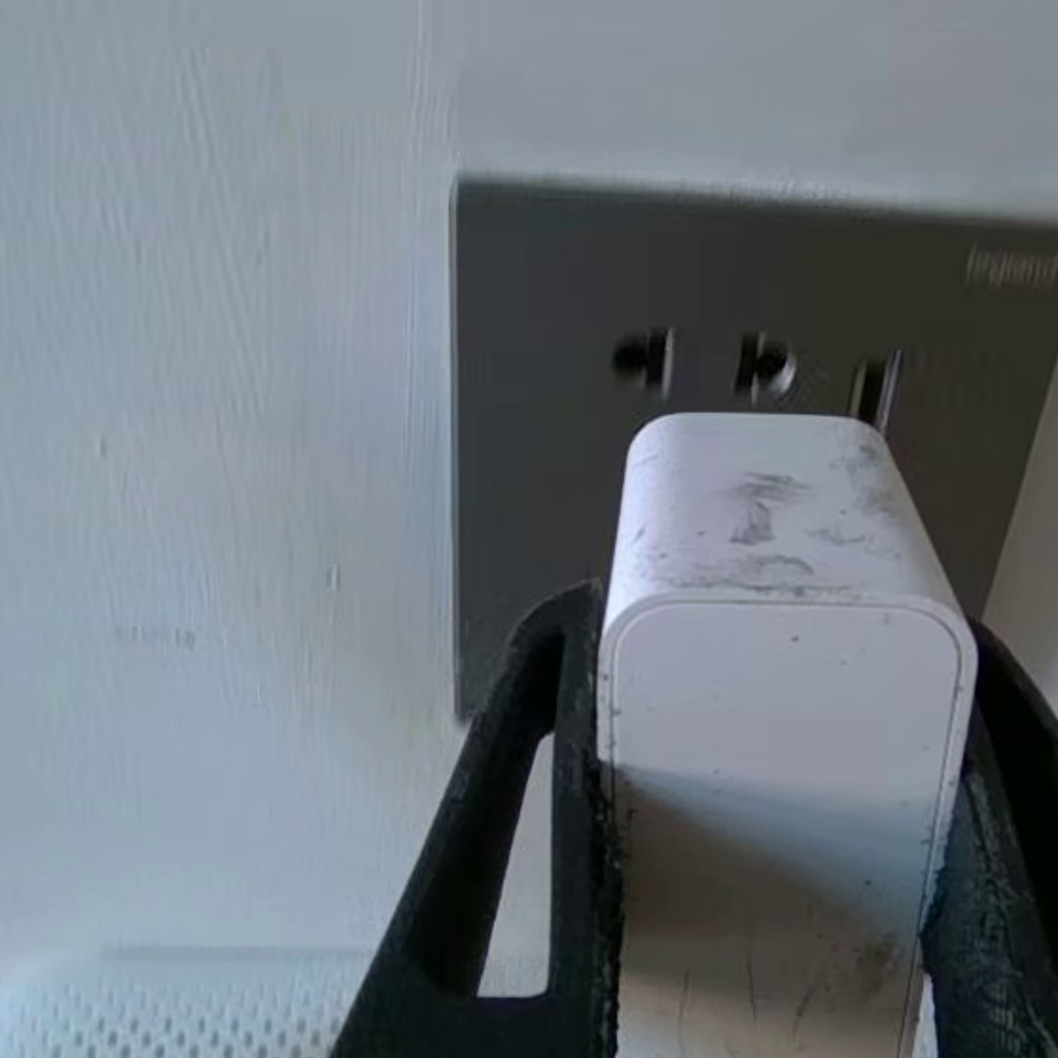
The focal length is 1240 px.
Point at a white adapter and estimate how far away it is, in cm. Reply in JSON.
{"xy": [786, 652], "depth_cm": 9.3}
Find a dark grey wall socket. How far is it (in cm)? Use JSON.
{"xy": [652, 305], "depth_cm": 18.1}
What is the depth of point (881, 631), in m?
0.092
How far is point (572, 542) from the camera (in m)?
0.200
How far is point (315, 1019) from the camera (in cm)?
25.7
